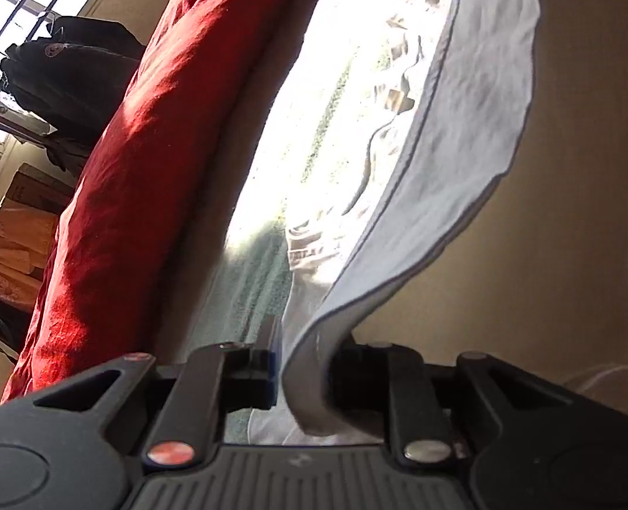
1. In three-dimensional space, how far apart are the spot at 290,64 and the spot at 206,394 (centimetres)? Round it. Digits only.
45
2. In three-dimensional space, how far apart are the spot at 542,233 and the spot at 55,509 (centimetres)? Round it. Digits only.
15
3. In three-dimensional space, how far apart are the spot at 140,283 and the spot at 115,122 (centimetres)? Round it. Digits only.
27
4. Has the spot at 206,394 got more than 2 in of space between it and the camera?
Yes.
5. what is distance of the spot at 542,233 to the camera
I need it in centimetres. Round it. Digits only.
14
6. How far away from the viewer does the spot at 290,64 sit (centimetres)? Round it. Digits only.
45
